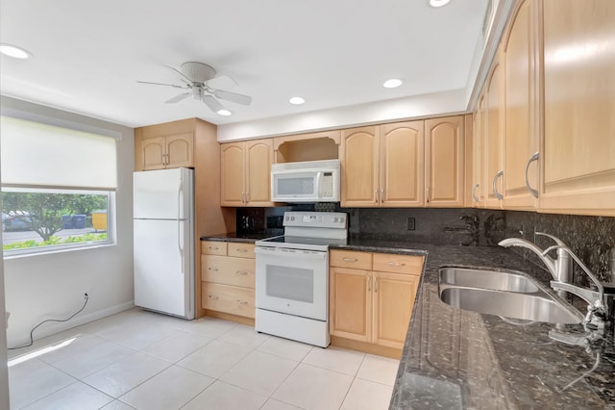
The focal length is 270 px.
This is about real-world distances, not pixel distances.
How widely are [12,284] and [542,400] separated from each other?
374 cm

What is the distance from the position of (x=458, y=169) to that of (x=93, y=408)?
10.6 feet

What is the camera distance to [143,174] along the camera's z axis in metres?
3.26

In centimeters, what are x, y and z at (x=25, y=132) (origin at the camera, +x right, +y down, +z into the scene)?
(-263, -68, 255)

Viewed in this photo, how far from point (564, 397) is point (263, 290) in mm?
2469

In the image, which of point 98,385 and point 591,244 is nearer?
point 591,244

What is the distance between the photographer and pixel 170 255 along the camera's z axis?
3.09 metres

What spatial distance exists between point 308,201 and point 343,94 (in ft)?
3.57

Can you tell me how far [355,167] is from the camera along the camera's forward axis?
2.78 meters

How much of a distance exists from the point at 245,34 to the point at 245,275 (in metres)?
2.25

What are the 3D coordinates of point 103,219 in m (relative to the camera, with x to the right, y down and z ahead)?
(-2.42, 0.18, 3.24)

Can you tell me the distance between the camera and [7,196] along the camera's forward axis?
8.24 ft

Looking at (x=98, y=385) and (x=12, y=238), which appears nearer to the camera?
(x=98, y=385)

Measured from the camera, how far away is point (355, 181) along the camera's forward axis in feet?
9.11

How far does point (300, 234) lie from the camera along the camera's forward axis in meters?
3.16

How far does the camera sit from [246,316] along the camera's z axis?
9.65ft

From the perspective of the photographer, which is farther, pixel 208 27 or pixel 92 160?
pixel 92 160

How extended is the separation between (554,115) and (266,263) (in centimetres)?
245

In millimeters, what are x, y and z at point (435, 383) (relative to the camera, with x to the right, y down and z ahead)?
(281, 390, 598)

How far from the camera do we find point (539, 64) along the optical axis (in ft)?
2.68

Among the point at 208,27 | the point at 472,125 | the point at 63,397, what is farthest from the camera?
the point at 472,125

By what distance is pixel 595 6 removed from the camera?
529mm

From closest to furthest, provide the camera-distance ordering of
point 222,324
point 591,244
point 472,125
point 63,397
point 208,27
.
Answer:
point 591,244 < point 208,27 < point 63,397 < point 472,125 < point 222,324
